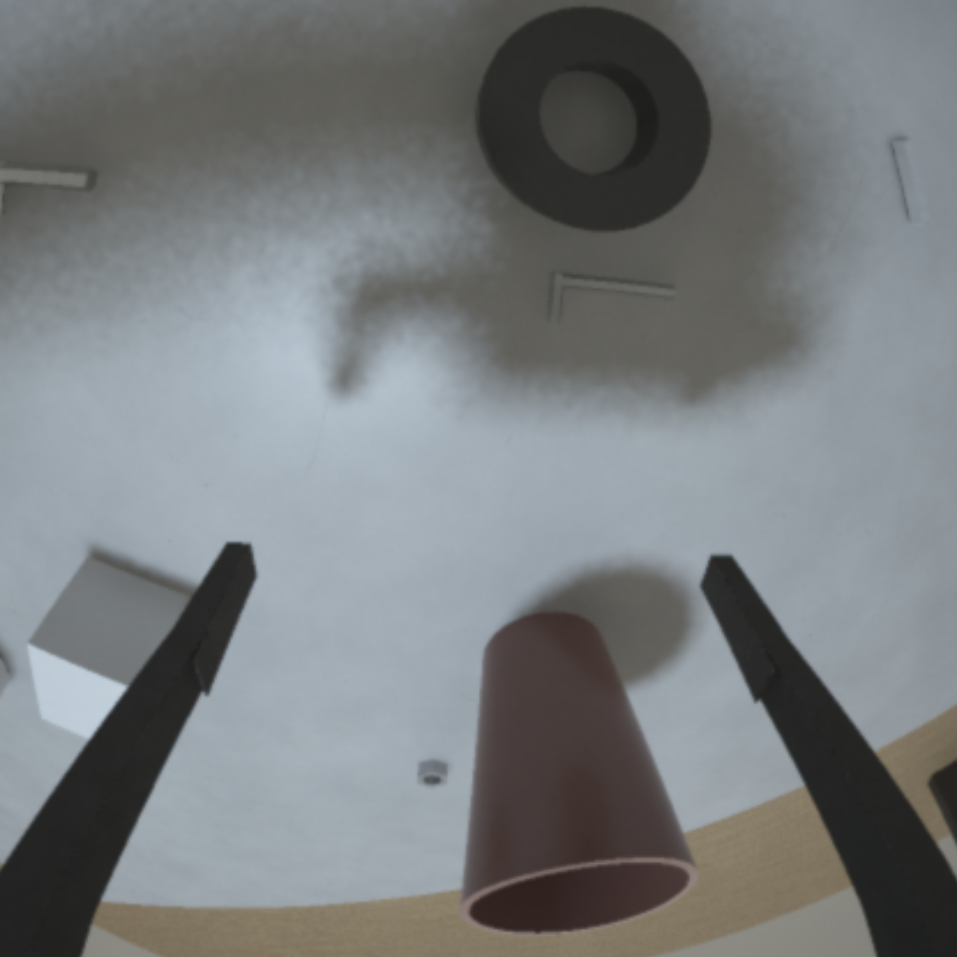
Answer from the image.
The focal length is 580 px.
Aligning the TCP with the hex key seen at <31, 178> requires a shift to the left.
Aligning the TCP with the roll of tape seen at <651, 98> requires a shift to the right.
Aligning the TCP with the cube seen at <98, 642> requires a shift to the left.
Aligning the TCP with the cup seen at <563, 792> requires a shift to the right.
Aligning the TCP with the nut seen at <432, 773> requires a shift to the left.
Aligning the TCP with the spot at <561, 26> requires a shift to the right.
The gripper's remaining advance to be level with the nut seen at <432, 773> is 7.1cm.
